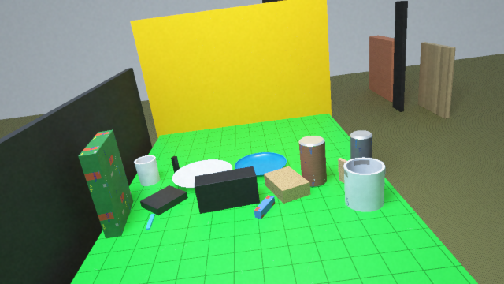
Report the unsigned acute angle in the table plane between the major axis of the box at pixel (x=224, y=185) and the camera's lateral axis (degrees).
8 degrees.

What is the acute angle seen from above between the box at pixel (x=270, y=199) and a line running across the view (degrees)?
60 degrees.

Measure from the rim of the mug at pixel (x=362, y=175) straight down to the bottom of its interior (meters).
0.085 m.

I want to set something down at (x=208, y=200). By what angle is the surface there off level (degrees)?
90 degrees.

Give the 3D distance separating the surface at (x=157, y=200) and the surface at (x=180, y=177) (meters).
0.153 m.

